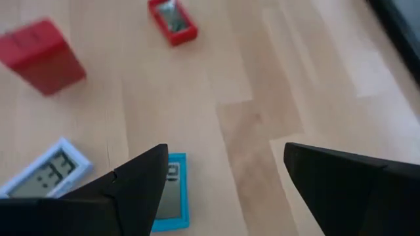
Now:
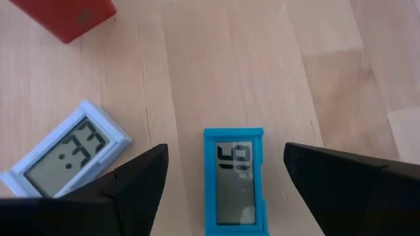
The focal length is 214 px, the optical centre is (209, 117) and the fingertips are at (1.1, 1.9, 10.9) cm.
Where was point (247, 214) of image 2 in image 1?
[174, 211]
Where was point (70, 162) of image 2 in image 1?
[46, 183]
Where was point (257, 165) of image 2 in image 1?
[183, 178]
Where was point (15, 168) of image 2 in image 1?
[2, 189]
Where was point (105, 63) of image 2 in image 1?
[77, 110]
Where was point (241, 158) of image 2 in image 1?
[172, 173]
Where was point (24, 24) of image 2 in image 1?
[15, 84]
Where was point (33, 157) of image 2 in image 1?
[16, 180]
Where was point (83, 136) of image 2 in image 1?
[58, 163]
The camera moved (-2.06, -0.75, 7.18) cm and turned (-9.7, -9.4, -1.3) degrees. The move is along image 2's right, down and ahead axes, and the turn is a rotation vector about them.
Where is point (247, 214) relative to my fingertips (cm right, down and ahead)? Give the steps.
In image 1: (174, 211)
Lens distortion: small
With the camera's turn undone = (174, 211) rotated by (9.7, 9.4, 1.3) degrees = (209, 169)
Parallax in y = 169 - 214 = -45 px
Pixels from centre = 169 - 117 = 52 px
Depth = (focal length * move down - pixels from centre * move ahead) / parallax = (214 * (-0.75) - 52 * 7.18) / (-45) = (-160.5 - 373.36) / (-45) = -533.86 / (-45) = 11.9 cm
Right of the camera = (x - centre x) * depth / focal length = (247 - 209) * 11.9 / 214 = 2.1 cm
Down from the camera = (y - centre y) * depth / focal length = (214 - 117) * 11.9 / 214 = 5.4 cm
From the fingertips = (right, down, depth) - fingertips = (2.1, 5.4, 11.9) - (1.1, 1.9, 10.9) = (1.0, 3.5, 1.0) cm
Between the fingers? no
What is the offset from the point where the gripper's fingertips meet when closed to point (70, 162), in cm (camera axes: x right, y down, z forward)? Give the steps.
In image 1: (46, 183)
Lens distortion: small
With the camera's turn undone = (46, 183) rotated by (9.7, 9.4, 1.3) degrees = (99, 138)
Parallax in x = 99 - 70 = 29 px
Pixels from centre = 99 - 209 = -110 px
Depth = (focal length * move right - pixels from centre * move ahead) / parallax = (214 * (-2.06) - (-110) * 7.18) / 29 = (-440.84 - (-789.8)) / 29 = 348.96 / 29 = 12.0 cm
Right of the camera = (x - centre x) * depth / focal length = (70 - 209) * 12.0 / 214 = -7.8 cm
Down from the camera = (y - centre y) * depth / focal length = (162 - 117) * 12.0 / 214 = 2.5 cm
From the fingertips = (right, down, depth) - fingertips = (-7.8, 2.5, 12.0) - (1.1, 1.9, 10.9) = (-8.9, 0.6, 1.1) cm
Between the fingers? no
